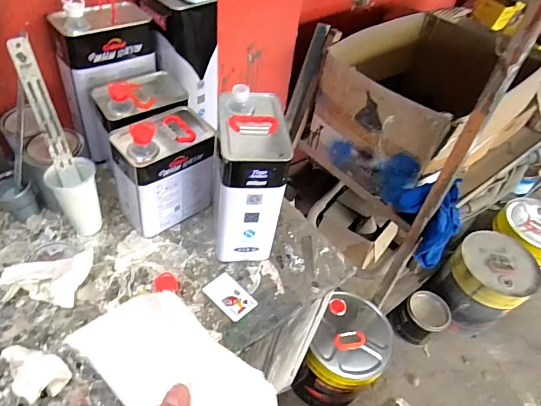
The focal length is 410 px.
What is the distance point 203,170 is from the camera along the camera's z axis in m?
0.77

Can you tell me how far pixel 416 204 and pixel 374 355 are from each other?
19.25 inches

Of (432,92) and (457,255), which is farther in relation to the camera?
(457,255)

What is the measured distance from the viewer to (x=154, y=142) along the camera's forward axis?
2.185ft

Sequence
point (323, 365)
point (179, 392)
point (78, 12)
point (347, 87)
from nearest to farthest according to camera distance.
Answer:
point (179, 392)
point (78, 12)
point (347, 87)
point (323, 365)

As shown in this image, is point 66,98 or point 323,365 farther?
point 323,365

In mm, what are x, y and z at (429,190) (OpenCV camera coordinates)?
(355, -29, 940)

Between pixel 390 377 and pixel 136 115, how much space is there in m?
1.26

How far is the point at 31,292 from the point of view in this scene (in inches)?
25.44

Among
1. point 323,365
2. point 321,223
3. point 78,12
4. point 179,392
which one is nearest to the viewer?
point 179,392

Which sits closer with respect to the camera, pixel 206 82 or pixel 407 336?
pixel 206 82

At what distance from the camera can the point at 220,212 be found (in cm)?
66.8

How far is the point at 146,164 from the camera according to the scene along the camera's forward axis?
655 mm

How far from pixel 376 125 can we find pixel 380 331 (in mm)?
645

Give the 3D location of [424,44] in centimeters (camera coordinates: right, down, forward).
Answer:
(44.6, -46.3, 122.1)

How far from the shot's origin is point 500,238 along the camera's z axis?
1.46 m

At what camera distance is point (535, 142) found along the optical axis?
131.5cm

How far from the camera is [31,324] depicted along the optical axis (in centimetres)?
62.3

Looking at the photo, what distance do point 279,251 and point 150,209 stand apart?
257 millimetres

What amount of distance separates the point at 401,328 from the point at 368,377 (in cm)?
42.6

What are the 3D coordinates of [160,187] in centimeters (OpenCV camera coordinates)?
(-19.4, -2.7, 69.9)

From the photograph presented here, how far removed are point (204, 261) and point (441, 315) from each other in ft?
3.51

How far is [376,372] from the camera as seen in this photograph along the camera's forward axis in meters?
1.18
